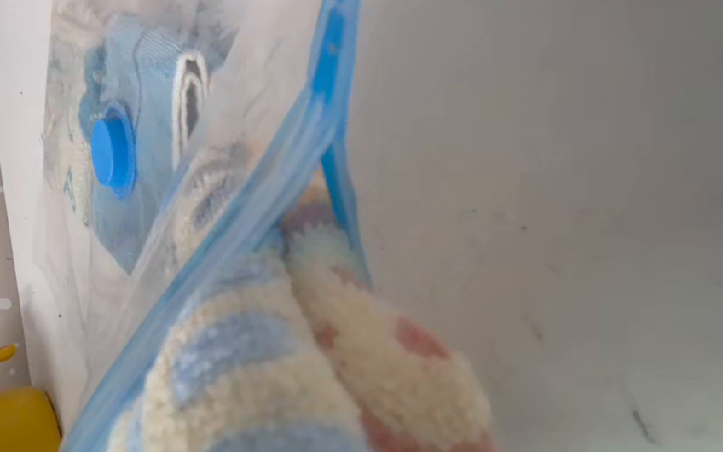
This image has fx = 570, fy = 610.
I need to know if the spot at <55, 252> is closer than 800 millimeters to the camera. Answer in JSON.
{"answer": true}
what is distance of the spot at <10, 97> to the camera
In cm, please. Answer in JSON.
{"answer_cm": 61.6}
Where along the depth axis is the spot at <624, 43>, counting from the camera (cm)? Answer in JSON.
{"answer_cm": 15.7}
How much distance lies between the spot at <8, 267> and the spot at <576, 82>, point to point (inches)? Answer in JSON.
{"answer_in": 31.9}
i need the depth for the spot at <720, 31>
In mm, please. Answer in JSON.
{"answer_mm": 144}
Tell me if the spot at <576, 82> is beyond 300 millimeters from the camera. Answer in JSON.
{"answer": false}
